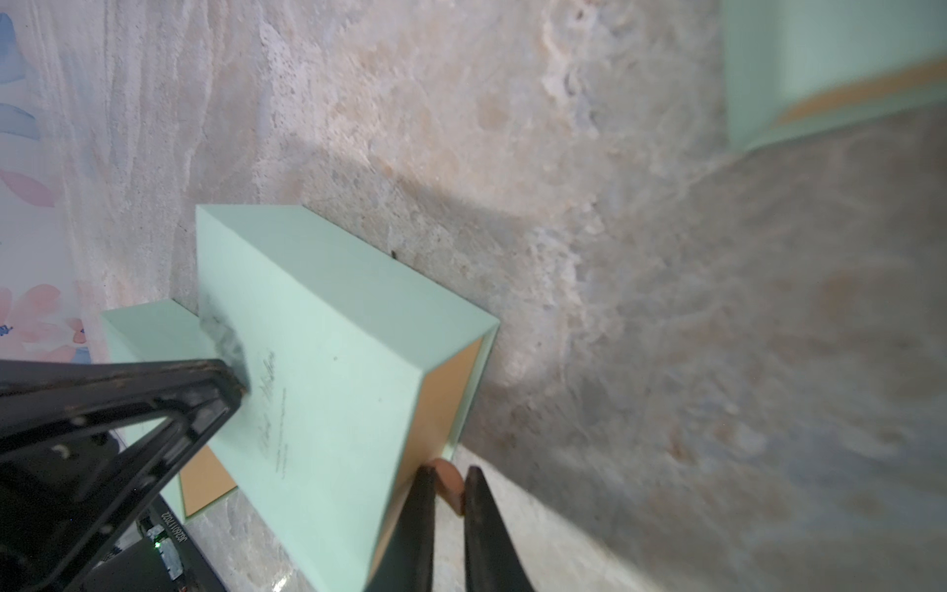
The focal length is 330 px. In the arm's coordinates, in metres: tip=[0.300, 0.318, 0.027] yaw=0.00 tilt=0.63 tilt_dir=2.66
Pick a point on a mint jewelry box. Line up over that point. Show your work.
Mint jewelry box: pixel (318, 368)
Spot straight below the gripper: (455, 485)
Offset right in the image ≈ -0.027 m
Offset up in the image ≈ 0.035 m
Image right, in the arm's axes = (cos(yaw), sin(yaw)) = (cos(0.00), sin(0.00)) = (1.000, 0.000)
Image up, in the arm's axes = (-sin(yaw), cos(yaw)) = (0.000, 1.000)
Move = offset right × image right + offset up × image up = -0.027 × (1.000, 0.000) + 0.035 × (0.000, 1.000) = (-0.027, 0.035) m
Target = tip + move = (0.300, 0.318) + (-0.027, 0.035) = (0.273, 0.353) m
Distance to move = √((-0.027)² + 0.035²) = 0.044 m
Lined up already (within 0.02 m)? 0.044 ≥ 0.02, so no
